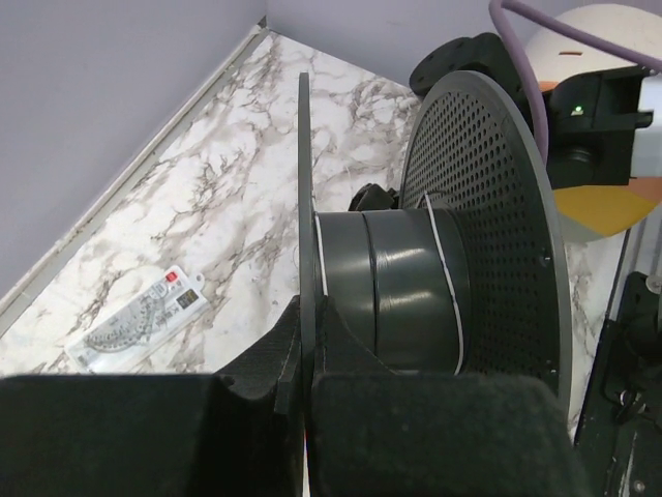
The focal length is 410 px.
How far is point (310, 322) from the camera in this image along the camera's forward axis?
0.10 metres

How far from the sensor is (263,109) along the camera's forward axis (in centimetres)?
69.5

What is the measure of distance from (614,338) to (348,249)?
55.4cm

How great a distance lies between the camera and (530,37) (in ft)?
1.92

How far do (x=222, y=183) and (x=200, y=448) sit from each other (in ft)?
2.07

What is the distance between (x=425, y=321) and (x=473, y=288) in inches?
0.87

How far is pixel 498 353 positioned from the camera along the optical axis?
137 mm

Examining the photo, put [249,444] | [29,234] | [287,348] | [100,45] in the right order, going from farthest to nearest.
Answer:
1. [29,234]
2. [100,45]
3. [287,348]
4. [249,444]

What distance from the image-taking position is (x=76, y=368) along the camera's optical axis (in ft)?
1.67

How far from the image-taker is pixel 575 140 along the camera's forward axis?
0.29 m

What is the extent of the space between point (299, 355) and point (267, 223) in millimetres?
530

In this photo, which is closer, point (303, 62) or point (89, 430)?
point (89, 430)

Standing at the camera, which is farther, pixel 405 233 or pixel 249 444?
pixel 405 233

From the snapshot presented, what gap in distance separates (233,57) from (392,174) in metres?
0.38

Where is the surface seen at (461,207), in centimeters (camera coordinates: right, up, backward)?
(5.2, 1.9, -16.5)

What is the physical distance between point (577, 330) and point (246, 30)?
0.77 meters

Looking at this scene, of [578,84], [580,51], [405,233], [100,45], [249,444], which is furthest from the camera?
[100,45]

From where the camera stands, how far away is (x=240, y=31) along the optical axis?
75.6cm

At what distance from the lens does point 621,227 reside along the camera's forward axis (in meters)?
0.50

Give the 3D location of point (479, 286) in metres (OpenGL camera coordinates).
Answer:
(0.053, -0.012, -0.149)

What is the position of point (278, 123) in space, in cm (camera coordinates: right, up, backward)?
(-9.4, 21.9, -68.4)

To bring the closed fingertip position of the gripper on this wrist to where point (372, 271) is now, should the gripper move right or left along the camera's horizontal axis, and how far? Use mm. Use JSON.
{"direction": "right", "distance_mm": 22}

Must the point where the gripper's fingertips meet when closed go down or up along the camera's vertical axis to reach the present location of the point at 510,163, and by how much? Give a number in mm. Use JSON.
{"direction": "up", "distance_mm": 47}

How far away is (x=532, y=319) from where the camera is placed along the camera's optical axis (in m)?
0.12

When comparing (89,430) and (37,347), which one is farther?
(37,347)

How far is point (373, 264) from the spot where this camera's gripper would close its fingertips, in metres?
0.03

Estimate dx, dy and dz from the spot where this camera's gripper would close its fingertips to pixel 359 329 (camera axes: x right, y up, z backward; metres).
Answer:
(0.016, -0.010, -0.004)
